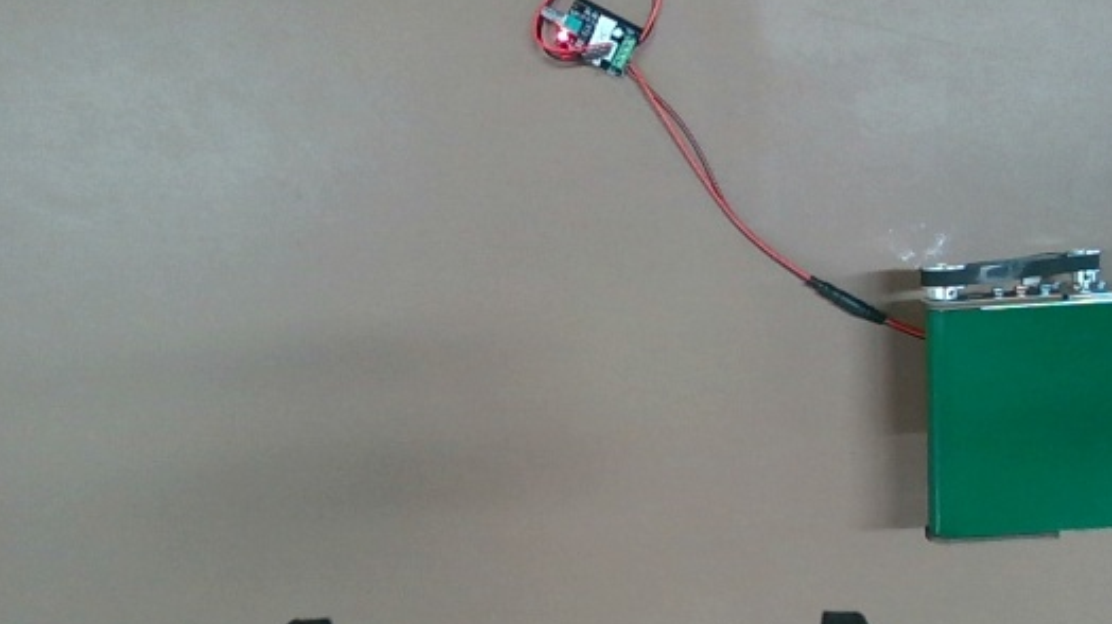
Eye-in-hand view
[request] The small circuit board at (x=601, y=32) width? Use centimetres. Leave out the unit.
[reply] 3.5
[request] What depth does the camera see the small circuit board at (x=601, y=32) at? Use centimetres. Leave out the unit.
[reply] 53.6
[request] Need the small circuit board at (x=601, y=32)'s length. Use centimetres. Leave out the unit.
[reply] 5.1
